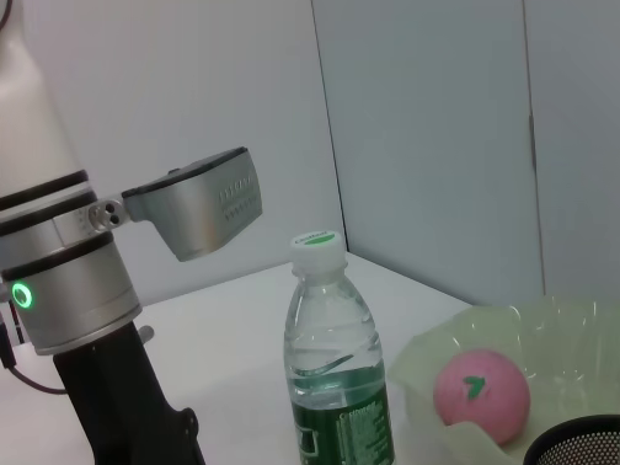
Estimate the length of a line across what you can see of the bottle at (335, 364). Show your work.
Actual size ≈ 5.6 cm
Opposite edges: (286, 371), (381, 359)
Size in pixels = √((381 - 286)² + (371 - 359)²) = 96 px
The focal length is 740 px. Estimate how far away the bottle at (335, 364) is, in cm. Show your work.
Depth = focal length × actual size / size in pixels = 740 × 5.6 / 96 = 43.2 cm
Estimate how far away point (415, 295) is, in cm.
80.4
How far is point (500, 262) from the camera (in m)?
0.707
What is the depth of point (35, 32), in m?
0.762
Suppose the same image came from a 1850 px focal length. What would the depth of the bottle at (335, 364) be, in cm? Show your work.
Depth = focal length × actual size / size in pixels = 1850 × 5.6 / 96 = 107.9 cm
